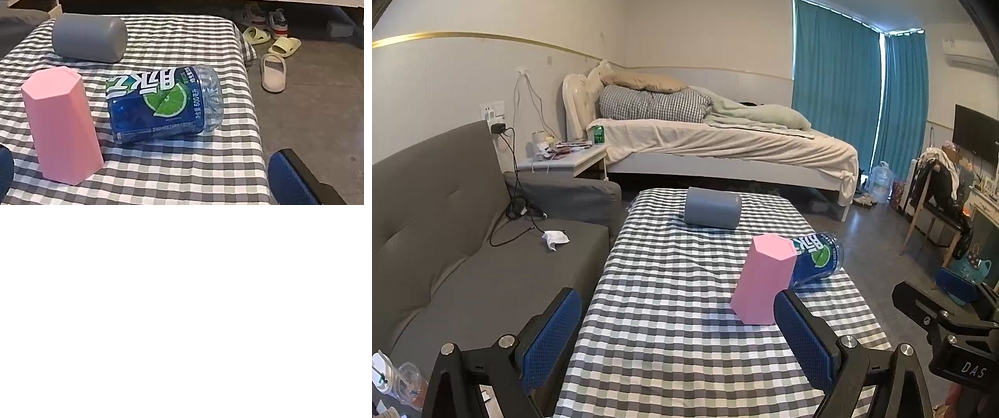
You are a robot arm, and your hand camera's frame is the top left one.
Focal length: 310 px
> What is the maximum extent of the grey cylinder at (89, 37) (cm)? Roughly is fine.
About 12 centimeters
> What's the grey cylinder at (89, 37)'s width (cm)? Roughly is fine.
About 7 centimeters
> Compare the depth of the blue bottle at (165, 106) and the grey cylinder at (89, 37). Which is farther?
The grey cylinder
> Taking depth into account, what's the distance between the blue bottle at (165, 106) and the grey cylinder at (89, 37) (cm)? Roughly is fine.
About 20 centimeters
